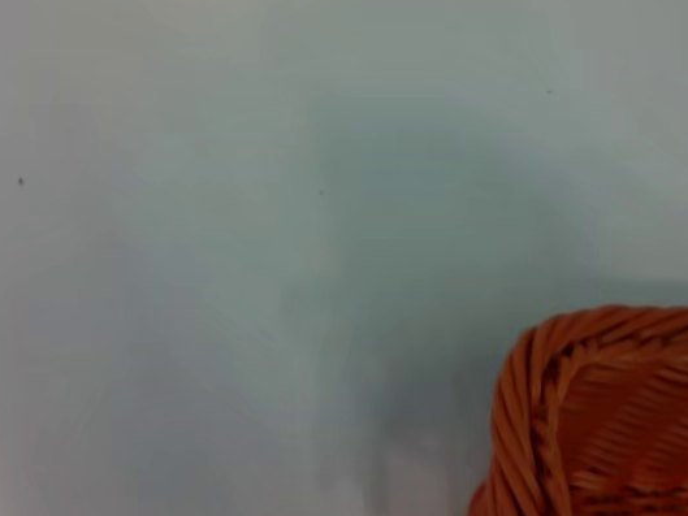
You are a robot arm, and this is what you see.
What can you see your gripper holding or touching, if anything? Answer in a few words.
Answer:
Can't tell, gripper not visible
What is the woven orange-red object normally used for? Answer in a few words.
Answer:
Holding or carrying things
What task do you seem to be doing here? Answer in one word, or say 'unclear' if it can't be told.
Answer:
Unclear
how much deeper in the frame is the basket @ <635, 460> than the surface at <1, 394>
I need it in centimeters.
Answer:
3.6 centimetres
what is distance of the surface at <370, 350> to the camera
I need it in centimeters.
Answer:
26.7 centimetres
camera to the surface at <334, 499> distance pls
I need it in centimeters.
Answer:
24.7 centimetres
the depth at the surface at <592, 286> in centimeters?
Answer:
30.8 centimetres
